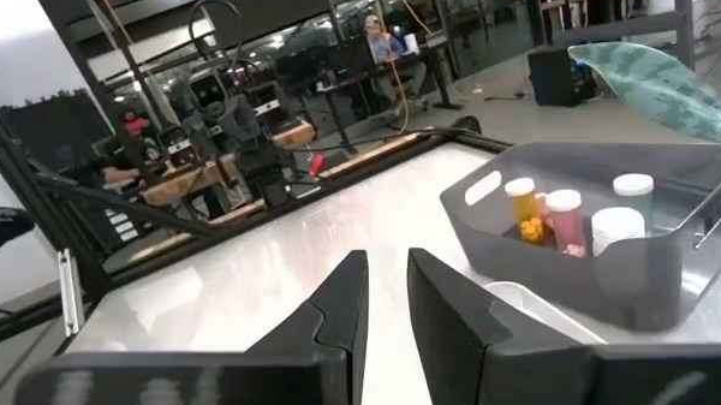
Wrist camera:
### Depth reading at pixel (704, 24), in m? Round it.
approximately 3.00 m

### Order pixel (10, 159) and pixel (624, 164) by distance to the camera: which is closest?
pixel (624, 164)

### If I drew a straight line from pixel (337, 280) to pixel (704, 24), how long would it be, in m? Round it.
approximately 4.18 m

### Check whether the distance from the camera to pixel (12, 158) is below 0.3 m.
no

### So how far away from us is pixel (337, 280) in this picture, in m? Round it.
approximately 0.08 m

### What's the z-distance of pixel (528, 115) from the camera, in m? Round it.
approximately 3.33 m

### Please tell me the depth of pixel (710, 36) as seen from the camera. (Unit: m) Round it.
approximately 2.94 m

